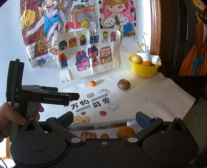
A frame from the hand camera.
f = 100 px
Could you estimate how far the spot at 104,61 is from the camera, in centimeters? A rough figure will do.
About 55 centimeters
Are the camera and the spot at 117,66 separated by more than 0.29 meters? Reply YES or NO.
YES
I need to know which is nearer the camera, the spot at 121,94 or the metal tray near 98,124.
The metal tray near 98,124
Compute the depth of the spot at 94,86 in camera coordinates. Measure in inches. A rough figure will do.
About 21 inches
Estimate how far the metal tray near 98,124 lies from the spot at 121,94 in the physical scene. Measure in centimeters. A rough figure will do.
About 20 centimeters
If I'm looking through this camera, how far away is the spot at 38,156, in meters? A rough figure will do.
About 0.03 meters
